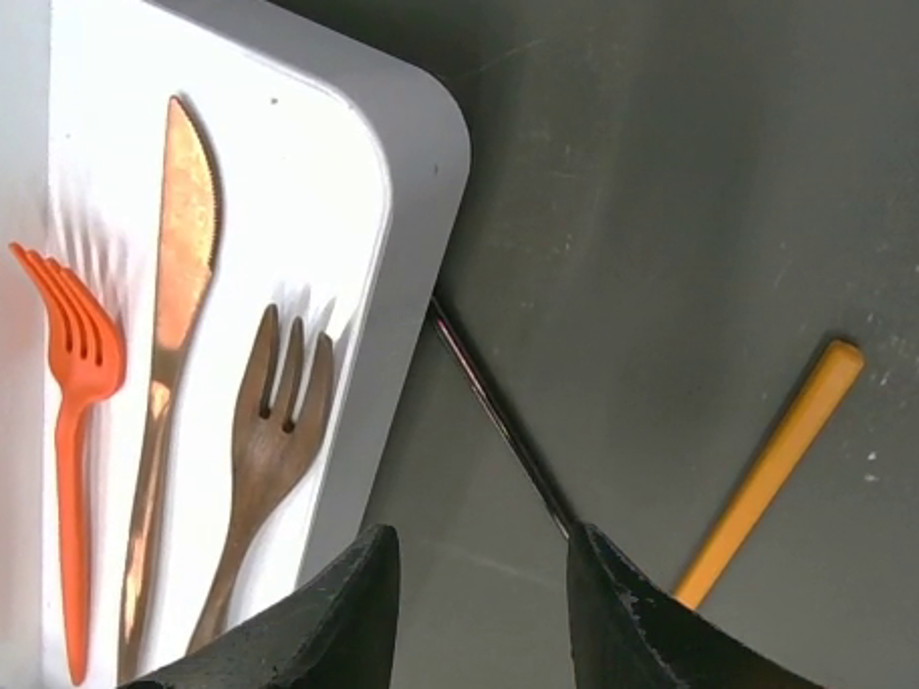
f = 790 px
With respect to the gripper tips, the lateral displacement of the copper knife is 6.7 cm to the left.
Along the tool axis, the dark brown fork located at column 275, row 446 sits beyond the tool tip by 4.6 cm.
Projected onto the approach axis, the distance from the fingertips to the thin orange utensil located at column 87, row 345 comes to 7.1 cm.
Compared with the fingertips, the dark brown fork located at column 275, row 446 sits off to the side by 5.4 cm to the left.
Horizontally, the thin orange utensil located at column 87, row 345 is offset from the gripper to the left.
